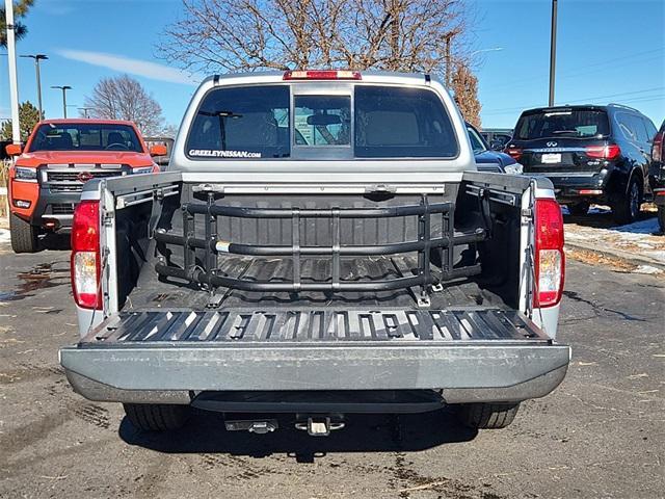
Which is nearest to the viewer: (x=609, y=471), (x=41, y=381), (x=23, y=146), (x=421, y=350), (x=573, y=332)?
(x=421, y=350)

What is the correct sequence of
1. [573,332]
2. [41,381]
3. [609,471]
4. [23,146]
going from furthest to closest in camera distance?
[23,146] > [573,332] > [41,381] > [609,471]

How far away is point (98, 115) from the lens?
200 ft

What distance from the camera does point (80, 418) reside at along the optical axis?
4.11m

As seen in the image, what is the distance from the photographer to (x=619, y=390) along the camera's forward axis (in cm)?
454

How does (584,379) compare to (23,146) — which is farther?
(23,146)

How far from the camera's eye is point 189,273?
339 cm

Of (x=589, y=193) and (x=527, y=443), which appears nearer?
(x=527, y=443)

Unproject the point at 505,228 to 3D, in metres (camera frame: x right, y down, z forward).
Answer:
(0.90, -0.11, 3.38)

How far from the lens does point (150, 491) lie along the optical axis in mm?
3221

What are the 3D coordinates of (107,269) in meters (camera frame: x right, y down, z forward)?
(-1.06, 0.10, 3.07)

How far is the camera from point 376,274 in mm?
3770

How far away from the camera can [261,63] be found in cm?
1529

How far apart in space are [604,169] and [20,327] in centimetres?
989

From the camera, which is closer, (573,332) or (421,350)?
(421,350)

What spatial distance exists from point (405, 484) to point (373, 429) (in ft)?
2.18

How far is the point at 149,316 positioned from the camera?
10.3ft

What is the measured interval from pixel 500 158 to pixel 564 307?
4928 mm

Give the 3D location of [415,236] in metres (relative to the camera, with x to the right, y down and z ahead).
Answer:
(0.52, -0.08, 4.07)

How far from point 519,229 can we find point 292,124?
1905mm

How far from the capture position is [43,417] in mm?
4109

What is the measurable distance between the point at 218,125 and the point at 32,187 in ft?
20.9

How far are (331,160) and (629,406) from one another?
99.0 inches
